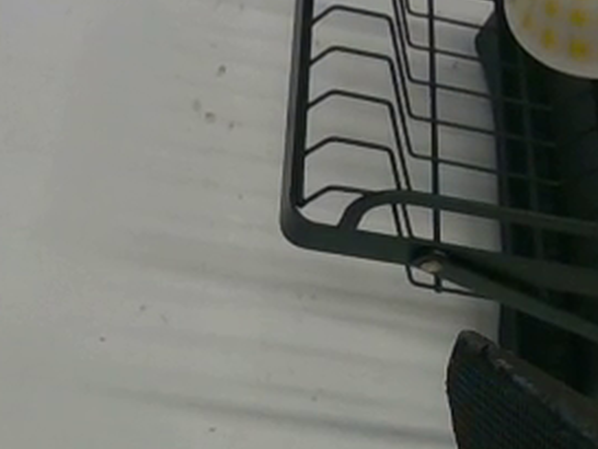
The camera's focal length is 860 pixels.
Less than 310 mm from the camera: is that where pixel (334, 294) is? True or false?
false

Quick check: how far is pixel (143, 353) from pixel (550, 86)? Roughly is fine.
Just about 278 mm.

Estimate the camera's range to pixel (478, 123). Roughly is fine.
Roughly 562 mm.

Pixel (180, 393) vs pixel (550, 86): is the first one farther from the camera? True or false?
false

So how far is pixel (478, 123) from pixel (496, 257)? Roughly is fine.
About 250 mm.

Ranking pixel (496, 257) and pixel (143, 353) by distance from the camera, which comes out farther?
Pixel (143, 353) is further.

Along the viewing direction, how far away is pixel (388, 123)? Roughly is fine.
Somewhere near 549 mm.

